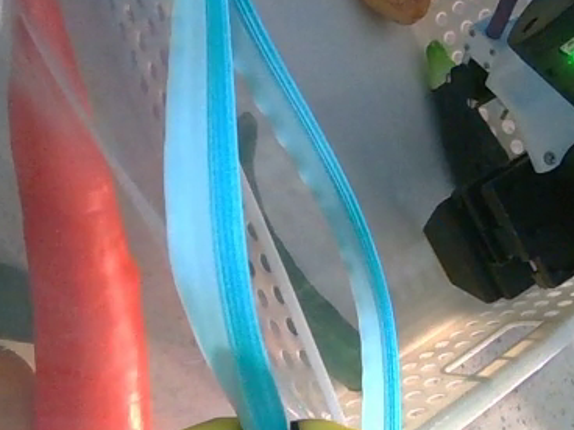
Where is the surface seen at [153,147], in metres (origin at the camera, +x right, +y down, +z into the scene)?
(-0.070, -0.035, 0.314)

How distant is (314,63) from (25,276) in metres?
0.22

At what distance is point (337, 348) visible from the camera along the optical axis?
1.119 feet

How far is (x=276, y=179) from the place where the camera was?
1.154 feet

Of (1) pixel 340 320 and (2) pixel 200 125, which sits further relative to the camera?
(1) pixel 340 320

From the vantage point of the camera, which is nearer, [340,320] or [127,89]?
[127,89]

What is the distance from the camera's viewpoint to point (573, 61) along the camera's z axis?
206mm

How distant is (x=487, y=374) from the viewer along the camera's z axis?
1.001 feet

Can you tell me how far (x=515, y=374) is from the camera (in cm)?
30.4

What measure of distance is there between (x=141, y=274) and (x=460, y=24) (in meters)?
0.28

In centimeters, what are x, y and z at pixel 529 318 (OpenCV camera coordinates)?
(14.1, 6.1, 35.7)

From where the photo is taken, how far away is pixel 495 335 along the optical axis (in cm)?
35.0

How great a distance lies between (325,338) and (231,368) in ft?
0.85

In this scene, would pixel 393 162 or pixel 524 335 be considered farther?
pixel 393 162

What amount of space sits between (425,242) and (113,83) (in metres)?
0.22

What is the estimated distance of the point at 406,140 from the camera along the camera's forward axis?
16.36 inches

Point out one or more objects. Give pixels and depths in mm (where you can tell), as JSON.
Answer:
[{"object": "zipper", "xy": [208, 167], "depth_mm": 89}, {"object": "red chili", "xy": [83, 278]}]

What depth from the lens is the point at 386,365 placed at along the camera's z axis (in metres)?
0.13
